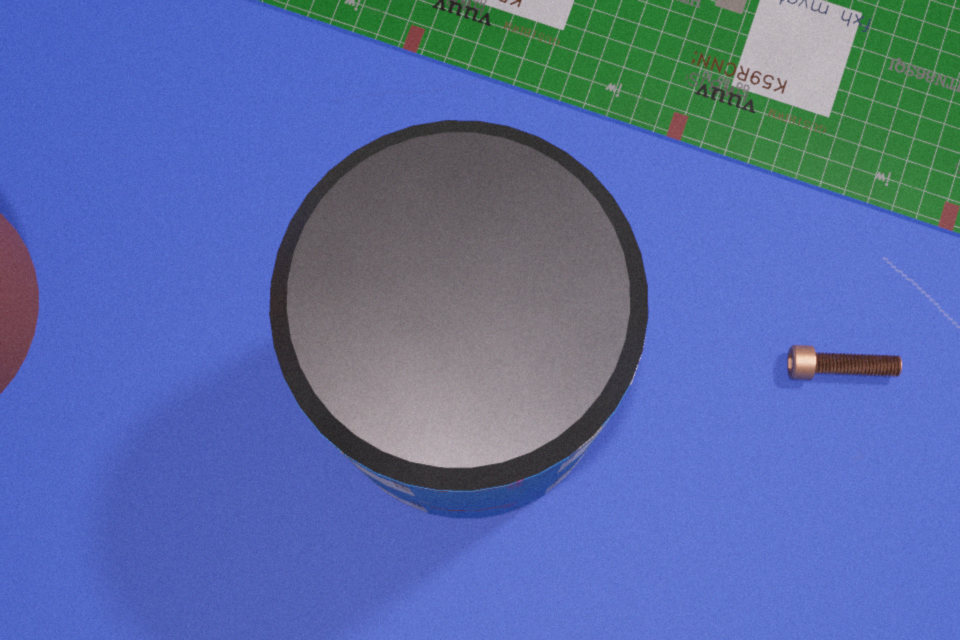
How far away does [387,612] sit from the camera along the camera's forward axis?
0.351 m

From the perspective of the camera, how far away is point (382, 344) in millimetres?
254

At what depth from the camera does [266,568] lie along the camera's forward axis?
1.160 ft

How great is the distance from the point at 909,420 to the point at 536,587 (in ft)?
0.363

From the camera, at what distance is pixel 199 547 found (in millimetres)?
355

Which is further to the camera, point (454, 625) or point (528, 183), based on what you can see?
point (454, 625)

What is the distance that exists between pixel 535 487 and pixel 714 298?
0.334 feet

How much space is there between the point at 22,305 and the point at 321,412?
140mm

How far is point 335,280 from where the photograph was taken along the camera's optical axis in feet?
0.840

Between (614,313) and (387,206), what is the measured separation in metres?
0.049

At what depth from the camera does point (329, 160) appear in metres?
0.376

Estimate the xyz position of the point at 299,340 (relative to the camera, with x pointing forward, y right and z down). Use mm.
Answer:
(254, -34, 4)

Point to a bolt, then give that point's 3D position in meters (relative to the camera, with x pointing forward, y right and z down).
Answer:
(840, 363), at (0.356, 0.096, 0.012)

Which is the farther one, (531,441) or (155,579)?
(155,579)

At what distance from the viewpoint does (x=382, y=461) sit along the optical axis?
25.1cm

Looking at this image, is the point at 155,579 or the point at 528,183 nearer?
the point at 528,183

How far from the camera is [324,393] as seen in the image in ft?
0.826

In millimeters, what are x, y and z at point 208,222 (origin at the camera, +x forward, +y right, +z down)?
(373, -76, -27)
